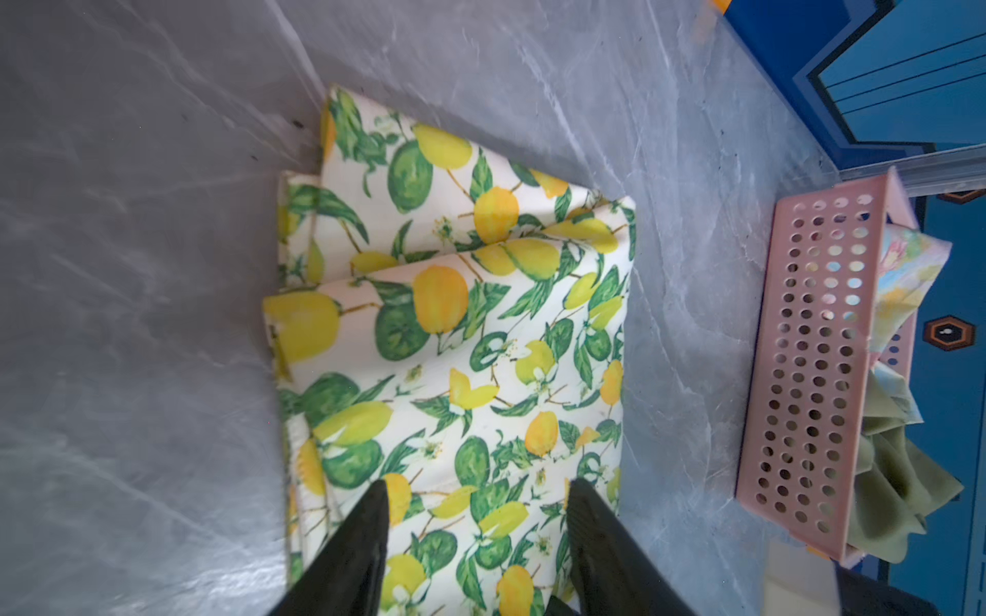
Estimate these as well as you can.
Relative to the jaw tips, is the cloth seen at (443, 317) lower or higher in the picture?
The cloth seen at (443, 317) is higher in the picture.
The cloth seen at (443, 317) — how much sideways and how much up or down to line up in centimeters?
Slide 1.2 cm to the left and 2.8 cm up.
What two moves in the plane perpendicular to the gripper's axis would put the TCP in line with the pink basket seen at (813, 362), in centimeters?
Aligning the claw with the pink basket seen at (813, 362) in the gripper's own frame takes 31.9 cm to the right and 10.7 cm down.
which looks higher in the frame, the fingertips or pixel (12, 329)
In the frame, pixel (12, 329) appears higher than the fingertips.
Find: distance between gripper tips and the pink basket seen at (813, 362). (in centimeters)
Around 39.4 cm to the pink basket.
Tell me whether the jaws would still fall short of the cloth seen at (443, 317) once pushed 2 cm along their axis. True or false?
True
